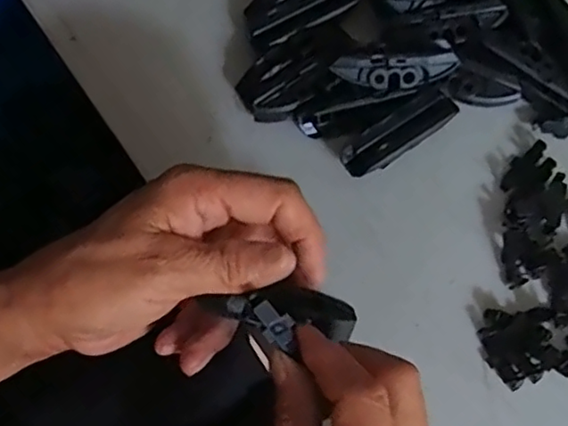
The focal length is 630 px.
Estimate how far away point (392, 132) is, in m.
0.34
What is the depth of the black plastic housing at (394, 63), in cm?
33.8
